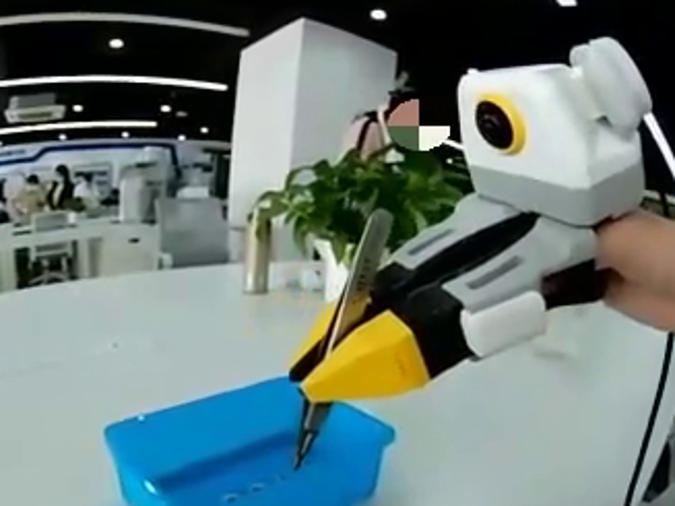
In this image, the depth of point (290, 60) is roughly 3051 mm.
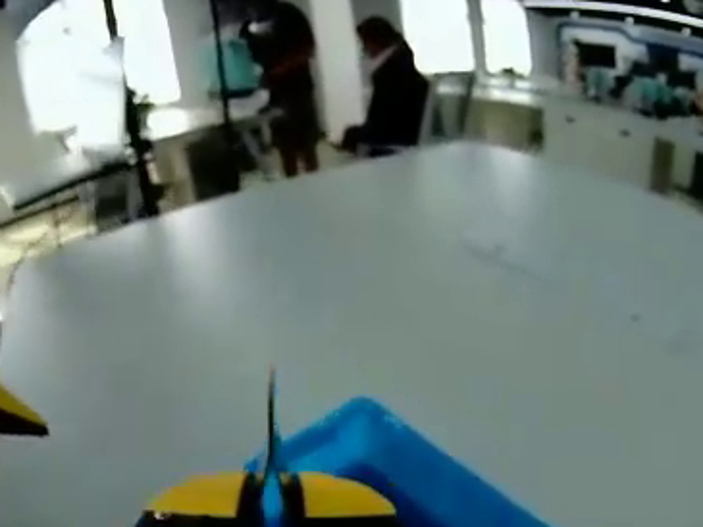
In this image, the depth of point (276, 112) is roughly 2299 mm.
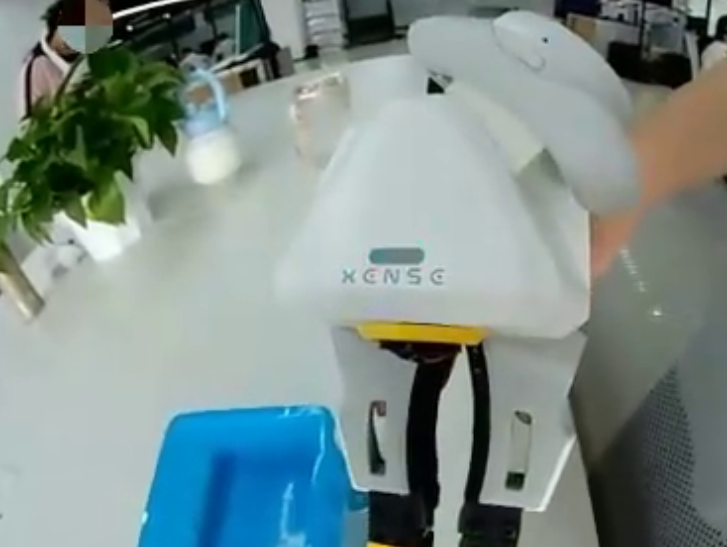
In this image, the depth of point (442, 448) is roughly 256 mm.
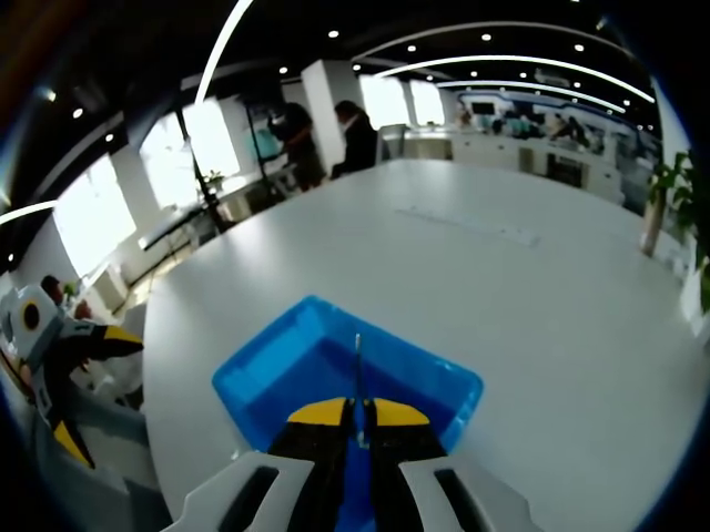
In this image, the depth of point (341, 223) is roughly 492 mm.
